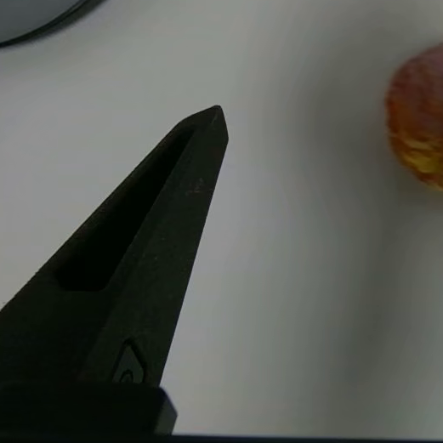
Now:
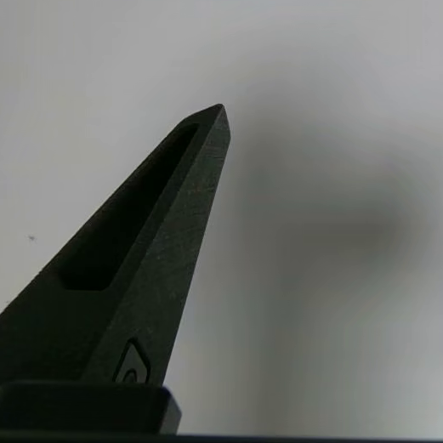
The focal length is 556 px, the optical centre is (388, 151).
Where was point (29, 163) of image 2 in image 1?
[219, 40]
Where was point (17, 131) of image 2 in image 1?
[215, 3]
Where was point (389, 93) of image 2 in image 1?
out of view
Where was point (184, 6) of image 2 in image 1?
out of view
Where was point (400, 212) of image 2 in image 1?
out of view
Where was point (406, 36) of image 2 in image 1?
out of view
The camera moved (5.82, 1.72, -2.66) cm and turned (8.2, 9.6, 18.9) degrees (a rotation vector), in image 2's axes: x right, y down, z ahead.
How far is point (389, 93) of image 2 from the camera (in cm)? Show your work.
In image 1: out of view, so can't triangulate
Depth ≈ 35.3 cm
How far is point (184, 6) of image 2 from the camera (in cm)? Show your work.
In image 1: out of view, so can't triangulate
Depth ≈ 38.1 cm
